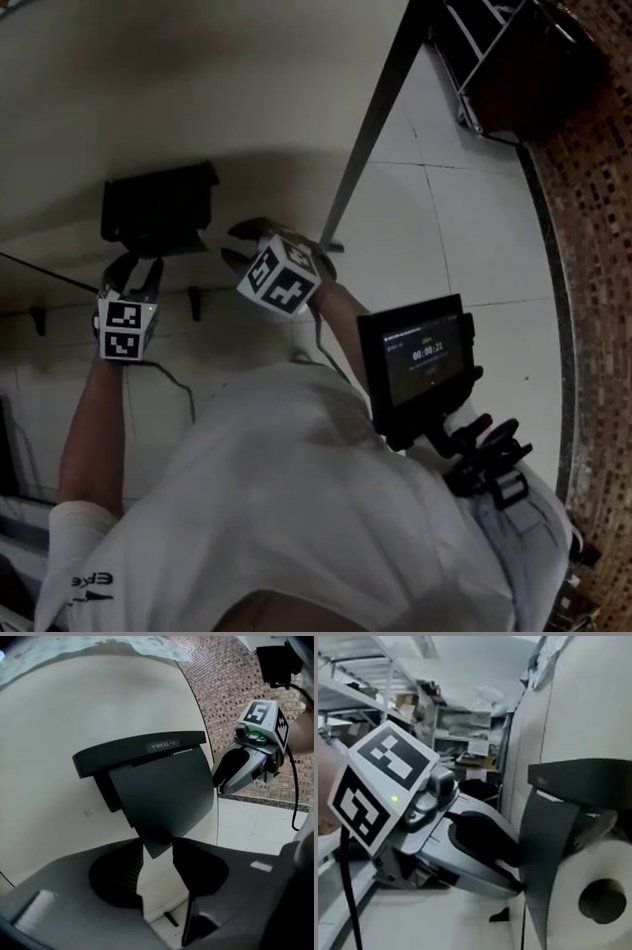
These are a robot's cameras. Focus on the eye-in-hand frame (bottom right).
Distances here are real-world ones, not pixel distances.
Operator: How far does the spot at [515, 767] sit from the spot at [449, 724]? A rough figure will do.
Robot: About 252 cm.
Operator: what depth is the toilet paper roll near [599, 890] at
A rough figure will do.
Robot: About 11 cm.
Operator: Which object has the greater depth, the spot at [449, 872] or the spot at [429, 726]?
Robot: The spot at [429, 726].
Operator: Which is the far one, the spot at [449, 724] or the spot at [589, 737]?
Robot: The spot at [449, 724].
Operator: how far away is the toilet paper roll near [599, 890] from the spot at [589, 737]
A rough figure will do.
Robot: About 31 cm.
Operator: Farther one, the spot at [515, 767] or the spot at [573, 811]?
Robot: The spot at [515, 767].
